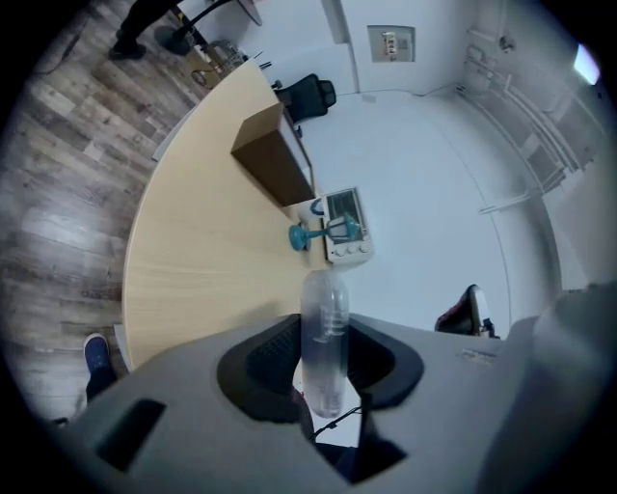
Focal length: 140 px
[request] Does this frame include the white toaster oven? (Y/N)
[reply] Y.
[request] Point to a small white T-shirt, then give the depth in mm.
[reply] Not found.
[request] How far away from the viewer does the light wooden desk at (192,261) sit?
[reply] About 133 mm.
[request] From the camera, how far is point (307,174)?
[reply] About 366 mm.
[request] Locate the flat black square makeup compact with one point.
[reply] No flat black square makeup compact in this image.
[request] Where in the image do you see a brown box, and how far from the camera (in mm)?
[reply] (275,155), 235 mm
